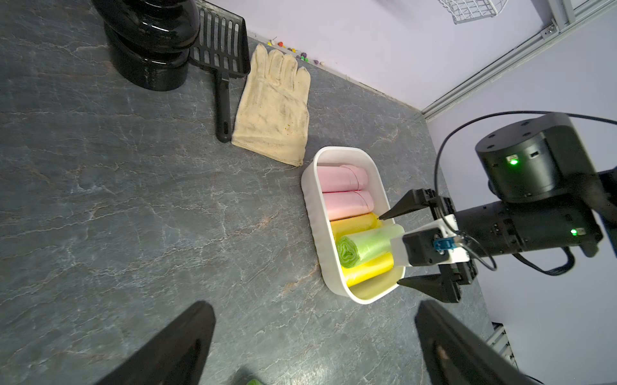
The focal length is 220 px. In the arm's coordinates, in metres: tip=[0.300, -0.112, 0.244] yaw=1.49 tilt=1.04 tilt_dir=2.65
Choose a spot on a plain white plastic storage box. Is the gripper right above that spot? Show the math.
Plain white plastic storage box: pixel (367, 292)
Going straight down, the gripper lands at: (207, 304)
Error right in the image ≈ 0.236 m
Error up in the image ≈ 0.014 m
Image right, in the arm's axes = (cos(yaw), sin(yaw)) = (cos(1.49), sin(1.49)) = (0.081, 0.997)
Image up, in the arm's axes = (-sin(yaw), cos(yaw)) = (-0.997, 0.081)
Move = error right * image right + error up * image up = 0.236 * (0.081, 0.997) + 0.014 * (-0.997, 0.081) = (0.005, 0.236) m
Goal = tip + move = (0.300, -0.112) + (0.005, 0.236) = (0.305, 0.124) m
Distance to move = sqrt(0.005^2 + 0.236^2) = 0.236 m
Lined up (within 0.02 m)? 0.236 >= 0.02, so no
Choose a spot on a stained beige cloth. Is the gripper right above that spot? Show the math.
Stained beige cloth: pixel (271, 129)
Going straight down, the gripper lands at: (207, 304)
Error right in the image ≈ 0.056 m
Error up in the image ≈ 0.270 m
Image right, in the arm's axes = (cos(yaw), sin(yaw)) = (cos(1.49), sin(1.49)) = (0.081, 0.997)
Image up, in the arm's axes = (-sin(yaw), cos(yaw)) = (-0.997, 0.081)
Move = error right * image right + error up * image up = 0.056 * (0.081, 0.997) + 0.270 * (-0.997, 0.081) = (-0.265, 0.078) m
Goal = tip + move = (0.300, -0.112) + (-0.265, 0.078) = (0.035, -0.034) m
Distance to move = sqrt((-0.265)^2 + 0.078^2) = 0.276 m
Lined up (within 0.02 m)? 0.276 >= 0.02, so no
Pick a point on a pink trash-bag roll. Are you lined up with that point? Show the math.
Pink trash-bag roll: pixel (350, 203)
Going straight down, the gripper lands at: (207, 304)
Error right in the image ≈ 0.205 m
Error up in the image ≈ 0.152 m
Image right, in the arm's axes = (cos(yaw), sin(yaw)) = (cos(1.49), sin(1.49)) = (0.081, 0.997)
Image up, in the arm's axes = (-sin(yaw), cos(yaw)) = (-0.997, 0.081)
Move = error right * image right + error up * image up = 0.205 * (0.081, 0.997) + 0.152 * (-0.997, 0.081) = (-0.135, 0.217) m
Goal = tip + move = (0.300, -0.112) + (-0.135, 0.217) = (0.165, 0.105) m
Distance to move = sqrt((-0.135)^2 + 0.217^2) = 0.256 m
Lined up (within 0.02 m)? 0.256 >= 0.02, so no
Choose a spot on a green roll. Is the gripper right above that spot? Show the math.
Green roll: pixel (361, 246)
Going straight down, the gripper lands at: (207, 304)
Error right in the image ≈ 0.195 m
Error up in the image ≈ 0.074 m
Image right, in the arm's axes = (cos(yaw), sin(yaw)) = (cos(1.49), sin(1.49)) = (0.081, 0.997)
Image up, in the arm's axes = (-sin(yaw), cos(yaw)) = (-0.997, 0.081)
Move = error right * image right + error up * image up = 0.195 * (0.081, 0.997) + 0.074 * (-0.997, 0.081) = (-0.058, 0.200) m
Goal = tip + move = (0.300, -0.112) + (-0.058, 0.200) = (0.242, 0.088) m
Distance to move = sqrt((-0.058)^2 + 0.200^2) = 0.208 m
Lined up (within 0.02 m)? 0.208 >= 0.02, so no
